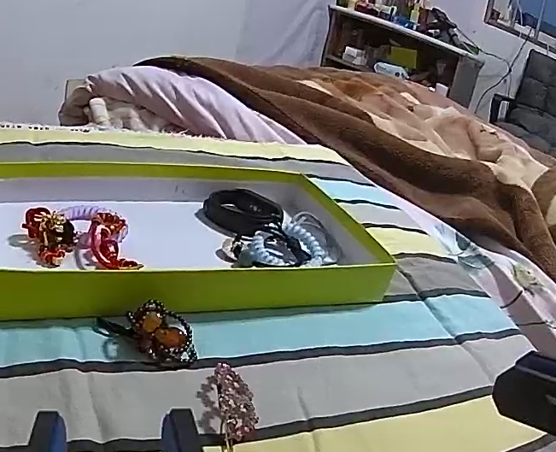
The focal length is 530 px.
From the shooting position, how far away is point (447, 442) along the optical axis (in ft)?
0.920

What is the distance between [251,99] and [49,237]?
59.6 centimetres

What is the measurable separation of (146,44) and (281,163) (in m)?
1.296

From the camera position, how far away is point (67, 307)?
0.267m

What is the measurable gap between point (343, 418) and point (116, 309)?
0.142 meters

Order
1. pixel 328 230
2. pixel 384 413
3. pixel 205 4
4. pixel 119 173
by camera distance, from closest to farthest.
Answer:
pixel 384 413 < pixel 119 173 < pixel 328 230 < pixel 205 4

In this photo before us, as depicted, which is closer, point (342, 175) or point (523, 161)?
point (342, 175)

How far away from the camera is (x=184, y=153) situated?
54.6cm

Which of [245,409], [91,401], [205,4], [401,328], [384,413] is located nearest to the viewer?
[91,401]

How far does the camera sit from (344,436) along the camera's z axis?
0.261 meters

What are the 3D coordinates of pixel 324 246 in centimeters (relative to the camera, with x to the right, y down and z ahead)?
(3.9, 1.6, 44.1)

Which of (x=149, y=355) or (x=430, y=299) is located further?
(x=430, y=299)

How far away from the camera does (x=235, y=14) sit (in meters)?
1.981

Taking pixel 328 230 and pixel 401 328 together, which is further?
pixel 328 230

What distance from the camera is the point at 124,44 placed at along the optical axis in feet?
5.269

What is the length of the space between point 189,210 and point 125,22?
137.6 cm

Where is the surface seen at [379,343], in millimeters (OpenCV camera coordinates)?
(71, 76, 345)

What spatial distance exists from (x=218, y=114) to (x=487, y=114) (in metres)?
2.185

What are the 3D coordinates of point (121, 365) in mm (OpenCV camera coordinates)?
(-79, 72, 255)

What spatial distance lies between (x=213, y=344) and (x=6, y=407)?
12.4cm

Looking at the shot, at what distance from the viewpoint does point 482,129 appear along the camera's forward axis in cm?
129.5

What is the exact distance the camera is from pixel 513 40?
2454mm

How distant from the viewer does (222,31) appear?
1.962 m
